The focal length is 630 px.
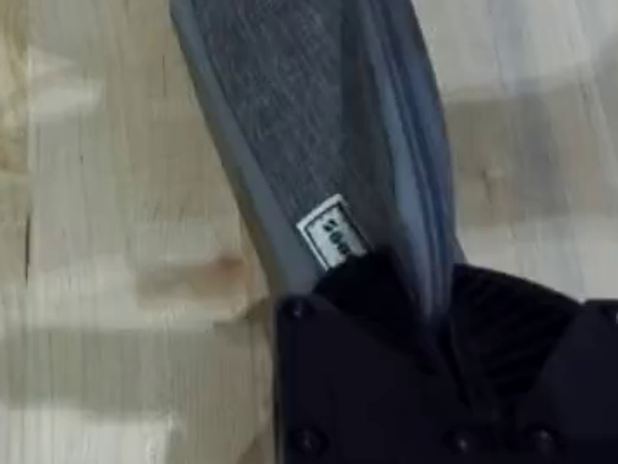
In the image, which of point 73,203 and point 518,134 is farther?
point 518,134

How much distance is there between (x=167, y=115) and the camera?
0.291m

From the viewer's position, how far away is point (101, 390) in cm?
25.0

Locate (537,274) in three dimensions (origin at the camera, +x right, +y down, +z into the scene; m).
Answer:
(0.107, 0.020, 0.306)

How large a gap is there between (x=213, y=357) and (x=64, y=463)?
0.231 feet

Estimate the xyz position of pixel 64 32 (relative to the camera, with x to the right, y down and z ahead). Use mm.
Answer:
(-116, -95, 294)

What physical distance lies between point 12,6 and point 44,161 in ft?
0.270

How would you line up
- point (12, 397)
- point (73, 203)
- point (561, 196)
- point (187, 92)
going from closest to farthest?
1. point (12, 397)
2. point (73, 203)
3. point (187, 92)
4. point (561, 196)

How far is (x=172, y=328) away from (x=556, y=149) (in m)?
0.210

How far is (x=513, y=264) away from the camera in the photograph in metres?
0.305

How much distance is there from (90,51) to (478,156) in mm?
195

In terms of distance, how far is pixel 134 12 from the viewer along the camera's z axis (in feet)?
0.998

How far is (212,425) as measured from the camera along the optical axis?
255 millimetres

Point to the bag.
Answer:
(312, 108)

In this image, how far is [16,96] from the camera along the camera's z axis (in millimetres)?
279

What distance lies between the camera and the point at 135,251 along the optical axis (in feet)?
0.885

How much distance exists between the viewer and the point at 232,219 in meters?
0.284

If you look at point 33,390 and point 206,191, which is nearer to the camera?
point 33,390
